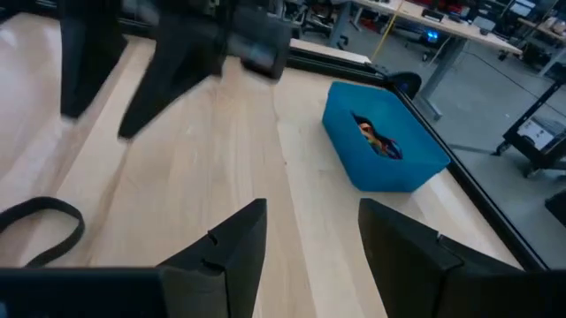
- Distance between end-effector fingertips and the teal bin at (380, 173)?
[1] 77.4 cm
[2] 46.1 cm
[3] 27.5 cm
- 3
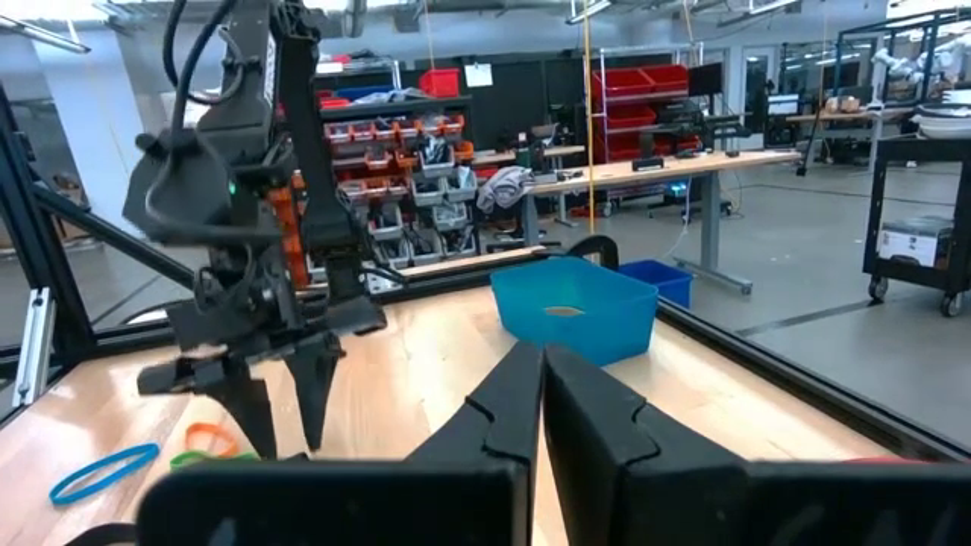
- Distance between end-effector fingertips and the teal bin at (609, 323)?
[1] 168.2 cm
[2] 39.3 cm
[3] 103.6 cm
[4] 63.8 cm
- 2
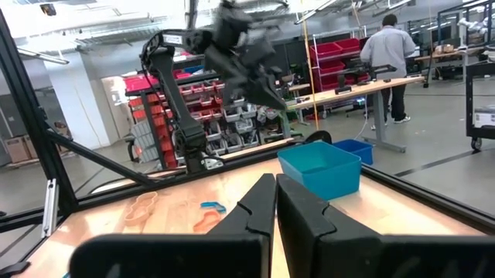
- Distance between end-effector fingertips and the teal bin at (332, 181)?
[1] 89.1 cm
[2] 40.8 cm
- 2
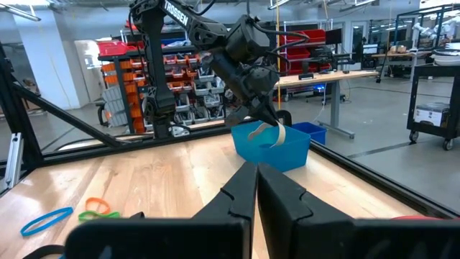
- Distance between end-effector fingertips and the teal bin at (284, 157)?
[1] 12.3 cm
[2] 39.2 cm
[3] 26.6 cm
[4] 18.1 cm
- 2
